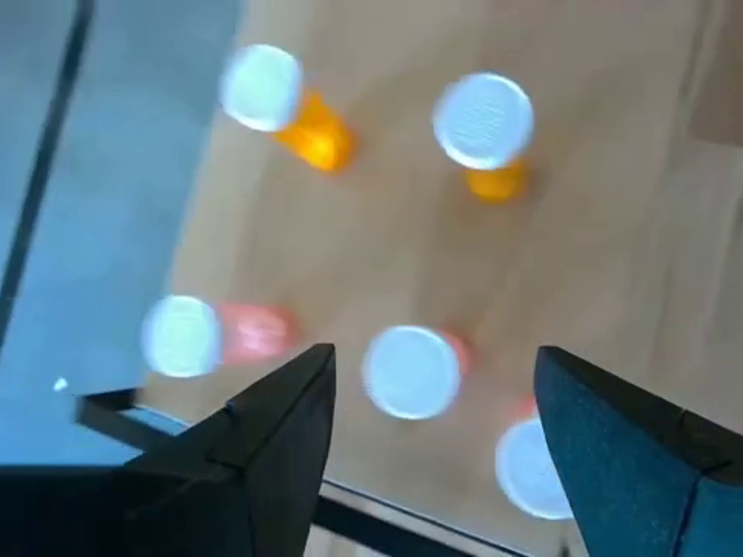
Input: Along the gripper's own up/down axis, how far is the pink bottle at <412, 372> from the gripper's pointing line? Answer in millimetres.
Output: down 18mm
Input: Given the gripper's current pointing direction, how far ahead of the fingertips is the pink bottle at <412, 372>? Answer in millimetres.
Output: 31mm
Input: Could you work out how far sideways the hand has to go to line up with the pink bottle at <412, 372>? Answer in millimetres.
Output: left 7mm
